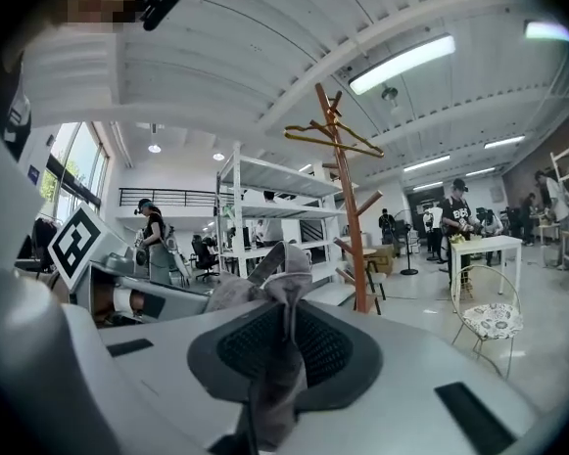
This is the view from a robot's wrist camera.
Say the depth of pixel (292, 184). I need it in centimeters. Roughly 203.5 centimeters
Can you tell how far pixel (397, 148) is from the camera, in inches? Roughly 109.8 inches
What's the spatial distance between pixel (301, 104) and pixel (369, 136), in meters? Roughly 1.677 meters
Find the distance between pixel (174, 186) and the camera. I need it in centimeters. Roughly 593.1 centimeters
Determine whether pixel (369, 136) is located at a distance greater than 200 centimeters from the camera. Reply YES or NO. YES
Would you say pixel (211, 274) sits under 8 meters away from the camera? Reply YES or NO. YES
